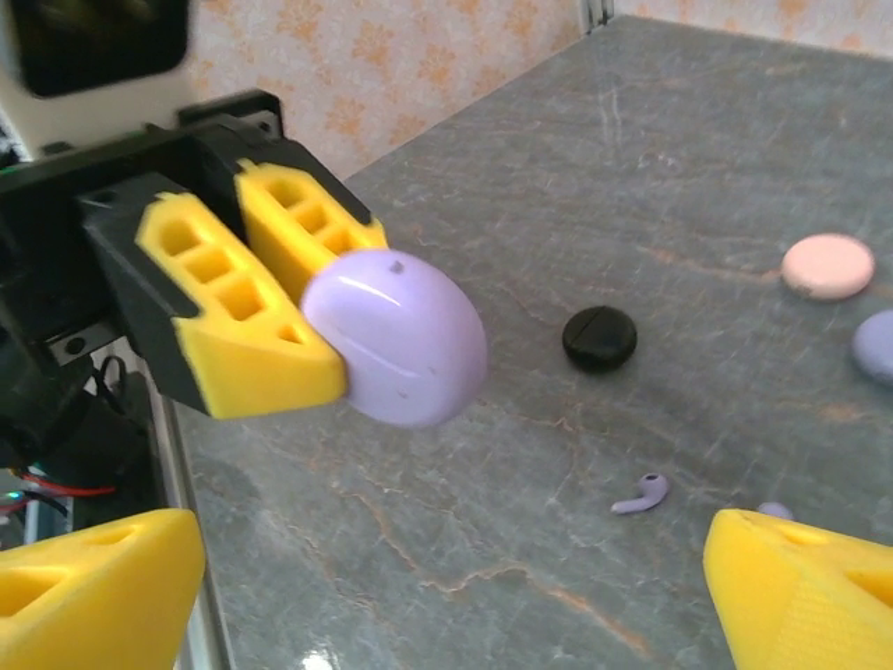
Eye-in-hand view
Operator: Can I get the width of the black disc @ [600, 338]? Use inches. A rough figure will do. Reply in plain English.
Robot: To grasp the black disc @ [600, 338], the gripper must open about 2 inches.
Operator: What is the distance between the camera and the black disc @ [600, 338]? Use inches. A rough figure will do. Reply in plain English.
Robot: The depth at the black disc @ [600, 338] is 14 inches.
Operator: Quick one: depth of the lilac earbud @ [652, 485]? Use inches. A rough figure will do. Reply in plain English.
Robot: The distance between the lens and the lilac earbud @ [652, 485] is 11 inches.
